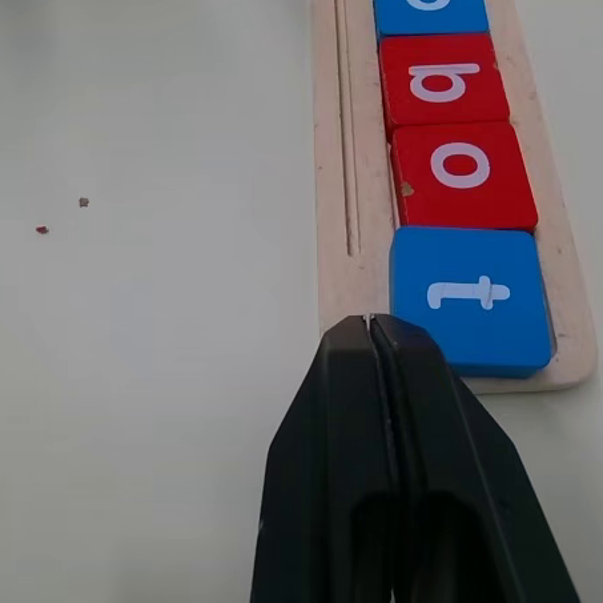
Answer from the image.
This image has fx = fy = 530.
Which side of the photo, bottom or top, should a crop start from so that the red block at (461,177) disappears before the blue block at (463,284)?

Top.

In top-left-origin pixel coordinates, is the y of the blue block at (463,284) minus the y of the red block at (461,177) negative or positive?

Positive.

